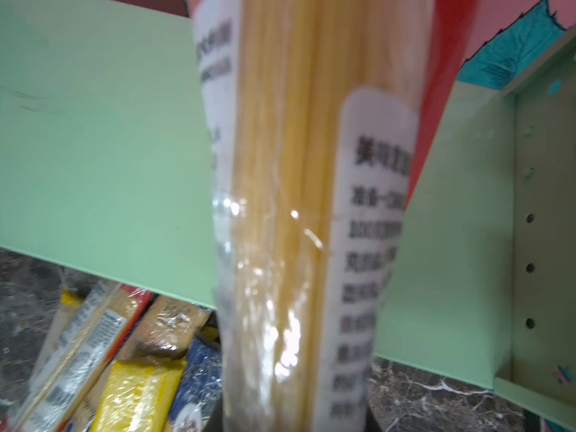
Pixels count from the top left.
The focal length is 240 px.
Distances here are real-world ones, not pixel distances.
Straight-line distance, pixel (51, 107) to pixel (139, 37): 8.1 centimeters.
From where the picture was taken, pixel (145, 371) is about 31.2 centimeters away.
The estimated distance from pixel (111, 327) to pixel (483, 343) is 42.5 centimeters.
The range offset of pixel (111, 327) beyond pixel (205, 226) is 18.4 centimeters.
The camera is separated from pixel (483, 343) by 13.9 centimeters.
